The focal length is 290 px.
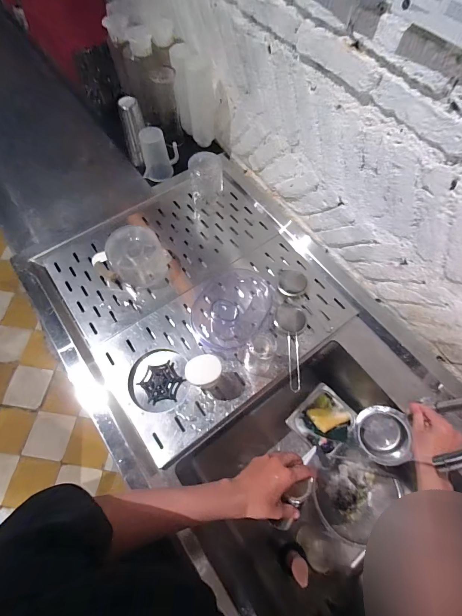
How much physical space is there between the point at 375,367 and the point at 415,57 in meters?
0.602

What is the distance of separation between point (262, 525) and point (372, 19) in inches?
44.49

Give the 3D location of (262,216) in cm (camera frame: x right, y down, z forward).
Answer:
(9.5, -27.6, 86.8)

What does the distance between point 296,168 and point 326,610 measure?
1.082 m

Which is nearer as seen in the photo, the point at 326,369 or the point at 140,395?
the point at 140,395

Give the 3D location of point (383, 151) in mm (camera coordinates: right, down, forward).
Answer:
(304, -312, 572)

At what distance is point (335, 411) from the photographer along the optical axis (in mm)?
858

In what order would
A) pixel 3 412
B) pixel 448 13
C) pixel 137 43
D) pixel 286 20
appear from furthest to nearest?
1. pixel 3 412
2. pixel 137 43
3. pixel 286 20
4. pixel 448 13

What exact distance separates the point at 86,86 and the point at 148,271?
0.759 metres

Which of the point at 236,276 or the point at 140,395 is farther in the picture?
the point at 236,276

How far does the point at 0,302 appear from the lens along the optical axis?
5.383 ft

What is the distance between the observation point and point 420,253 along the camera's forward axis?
630mm

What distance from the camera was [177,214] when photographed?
87.3 centimetres

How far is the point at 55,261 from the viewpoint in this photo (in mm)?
794

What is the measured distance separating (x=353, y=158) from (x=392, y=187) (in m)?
0.110

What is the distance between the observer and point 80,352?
688 millimetres

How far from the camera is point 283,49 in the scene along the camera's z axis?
0.630 metres

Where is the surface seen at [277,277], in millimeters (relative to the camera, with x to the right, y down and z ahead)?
(126, -83, 787)

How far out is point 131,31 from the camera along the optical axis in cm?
78.1

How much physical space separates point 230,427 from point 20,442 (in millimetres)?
1127

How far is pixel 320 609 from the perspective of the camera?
0.653 meters

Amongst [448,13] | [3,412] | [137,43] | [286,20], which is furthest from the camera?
[3,412]

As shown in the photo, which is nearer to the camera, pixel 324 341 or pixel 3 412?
pixel 324 341
